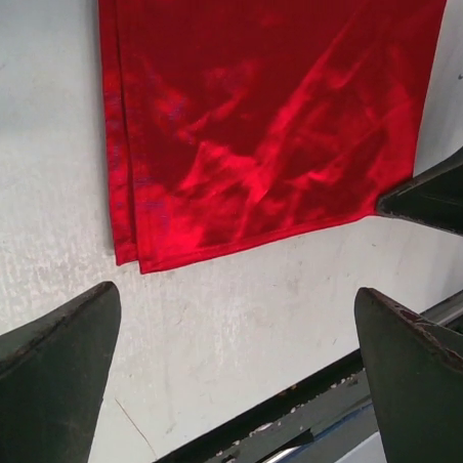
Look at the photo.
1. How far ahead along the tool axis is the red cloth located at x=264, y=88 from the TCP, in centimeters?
14.6
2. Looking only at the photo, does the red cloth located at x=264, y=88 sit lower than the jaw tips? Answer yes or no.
no
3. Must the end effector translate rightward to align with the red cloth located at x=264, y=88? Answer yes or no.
yes
